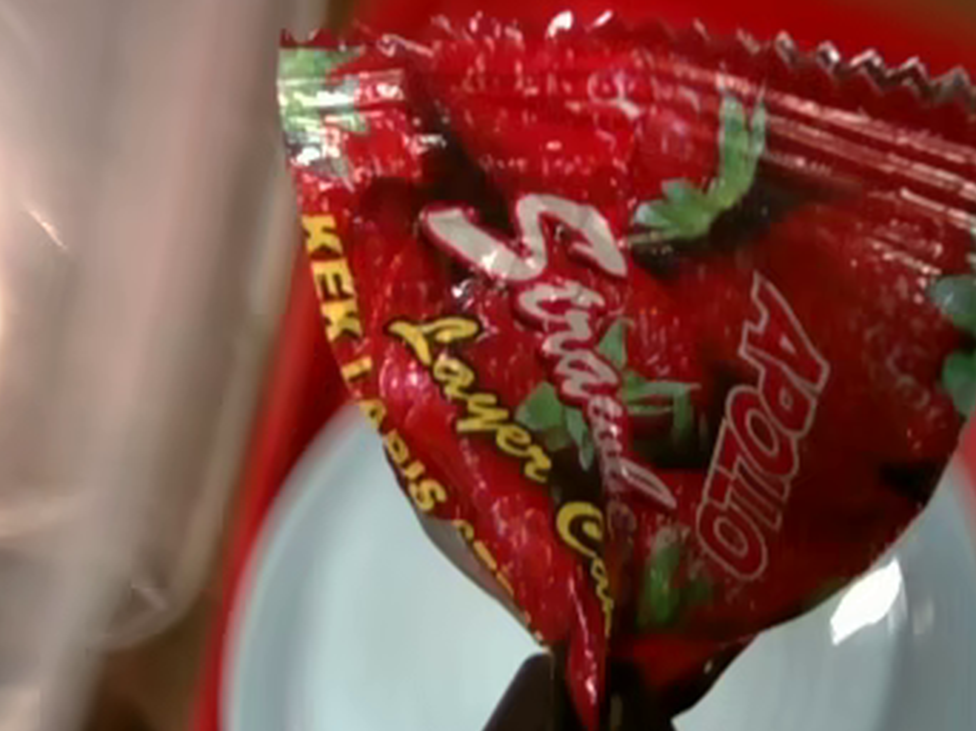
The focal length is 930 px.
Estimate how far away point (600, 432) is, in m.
0.081
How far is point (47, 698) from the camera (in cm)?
20.3
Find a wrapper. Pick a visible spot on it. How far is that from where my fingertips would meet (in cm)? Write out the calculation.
Where the fingertips would meet: at (580, 702), depth ≈ 9.5 cm
Wrapper: at (674, 238), depth ≈ 7.8 cm
Ahead = object depth − fingertip depth = 7.8 − 9.5 = -1.7 cm
Right of the fingertips ≈ 0.8 cm
Down from the fingertips ≈ -4.5 cm
Distance = √(ahead² + right² + down²) = √((-1.7)² + 0.8² + (-4.5)²) = 4.9 cm
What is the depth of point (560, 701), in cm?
8.1
